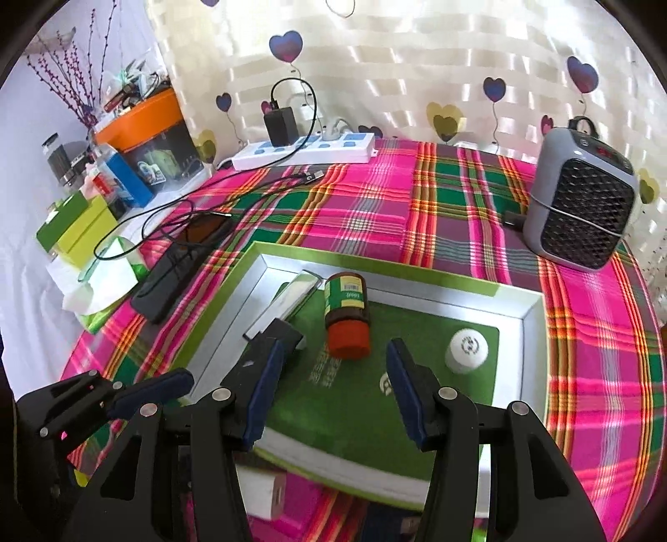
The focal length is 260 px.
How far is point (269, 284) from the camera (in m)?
0.228
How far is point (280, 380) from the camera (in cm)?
16.9
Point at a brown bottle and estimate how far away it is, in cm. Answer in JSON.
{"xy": [346, 317], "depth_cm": 16.0}
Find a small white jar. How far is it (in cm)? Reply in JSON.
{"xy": [467, 348], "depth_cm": 14.1}
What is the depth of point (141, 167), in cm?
41.6
